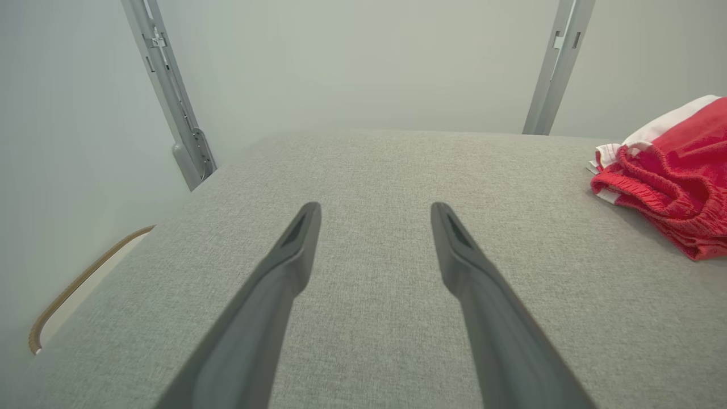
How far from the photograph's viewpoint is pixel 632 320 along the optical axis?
0.620 ft

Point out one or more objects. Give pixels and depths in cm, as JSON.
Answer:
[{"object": "garment", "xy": [673, 182], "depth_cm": 23.6}]

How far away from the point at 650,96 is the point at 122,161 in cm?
125.0

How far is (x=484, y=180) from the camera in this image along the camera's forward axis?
32.5 cm

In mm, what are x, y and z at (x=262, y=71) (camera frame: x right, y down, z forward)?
(-272, -337, 741)

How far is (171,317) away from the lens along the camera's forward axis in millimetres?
209

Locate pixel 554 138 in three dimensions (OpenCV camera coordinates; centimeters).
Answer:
(31.3, -9.4, 44.6)

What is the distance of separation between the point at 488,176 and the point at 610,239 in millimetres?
131

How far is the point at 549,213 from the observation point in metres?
0.276

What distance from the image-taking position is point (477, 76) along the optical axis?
683 millimetres

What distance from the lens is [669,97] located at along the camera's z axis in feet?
2.105

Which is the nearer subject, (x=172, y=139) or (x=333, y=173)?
(x=333, y=173)

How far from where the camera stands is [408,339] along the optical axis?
190mm

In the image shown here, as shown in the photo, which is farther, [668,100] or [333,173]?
[668,100]

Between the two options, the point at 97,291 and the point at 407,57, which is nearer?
the point at 97,291

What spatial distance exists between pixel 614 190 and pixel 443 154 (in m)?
0.191

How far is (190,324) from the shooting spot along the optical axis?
20.4 centimetres

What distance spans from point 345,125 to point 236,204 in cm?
52.8
